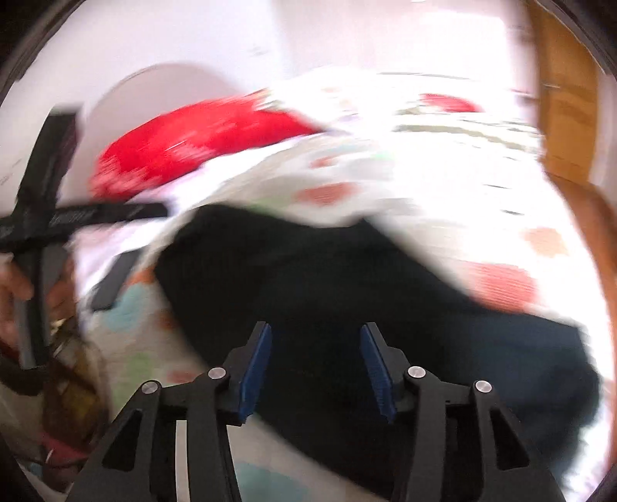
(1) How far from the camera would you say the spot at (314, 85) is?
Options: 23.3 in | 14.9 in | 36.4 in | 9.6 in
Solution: 23.3 in
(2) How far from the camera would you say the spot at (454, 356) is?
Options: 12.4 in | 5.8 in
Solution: 5.8 in
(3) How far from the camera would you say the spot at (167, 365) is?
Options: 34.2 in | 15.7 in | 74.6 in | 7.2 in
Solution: 7.2 in
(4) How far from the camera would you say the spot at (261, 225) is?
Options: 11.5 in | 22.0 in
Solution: 11.5 in
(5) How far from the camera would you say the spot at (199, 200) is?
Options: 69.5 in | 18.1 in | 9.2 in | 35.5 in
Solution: 18.1 in
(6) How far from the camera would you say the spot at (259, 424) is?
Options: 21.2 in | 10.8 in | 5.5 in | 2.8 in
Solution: 5.5 in
